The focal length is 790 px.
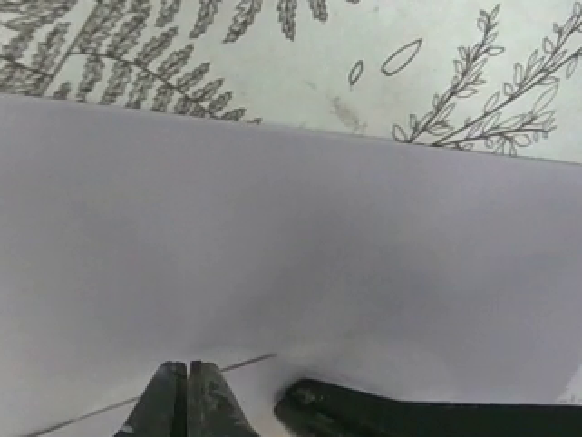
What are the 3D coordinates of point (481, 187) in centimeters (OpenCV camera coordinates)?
(4.0, -0.6, 17.5)

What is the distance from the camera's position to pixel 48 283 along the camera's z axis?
0.440 ft

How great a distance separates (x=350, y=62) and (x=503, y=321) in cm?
9.4

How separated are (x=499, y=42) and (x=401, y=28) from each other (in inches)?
0.93

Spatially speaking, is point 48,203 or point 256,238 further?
point 256,238

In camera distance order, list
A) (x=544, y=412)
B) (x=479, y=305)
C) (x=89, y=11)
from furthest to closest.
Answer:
(x=479, y=305), (x=544, y=412), (x=89, y=11)

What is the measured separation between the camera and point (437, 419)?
0.152 meters

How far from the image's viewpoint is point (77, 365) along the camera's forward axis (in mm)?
147

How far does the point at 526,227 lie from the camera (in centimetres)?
18.9

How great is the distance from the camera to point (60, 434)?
0.505 feet

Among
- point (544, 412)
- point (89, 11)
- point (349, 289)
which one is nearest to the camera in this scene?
point (89, 11)

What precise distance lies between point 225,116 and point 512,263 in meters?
0.091

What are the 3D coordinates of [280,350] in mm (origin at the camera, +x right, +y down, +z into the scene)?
(-3, 29, 172)

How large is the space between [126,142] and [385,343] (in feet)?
0.289

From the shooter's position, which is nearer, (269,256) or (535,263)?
(269,256)

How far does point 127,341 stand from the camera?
14.9 centimetres

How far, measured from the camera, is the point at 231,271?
15.3 cm

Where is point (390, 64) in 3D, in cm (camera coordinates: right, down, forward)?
(1.7, -2.7, 14.6)

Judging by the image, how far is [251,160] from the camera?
14.2cm

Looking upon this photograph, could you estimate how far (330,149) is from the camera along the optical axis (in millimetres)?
150

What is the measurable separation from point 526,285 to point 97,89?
0.410 feet

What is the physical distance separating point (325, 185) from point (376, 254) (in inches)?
0.97

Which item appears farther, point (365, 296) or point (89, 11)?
point (365, 296)
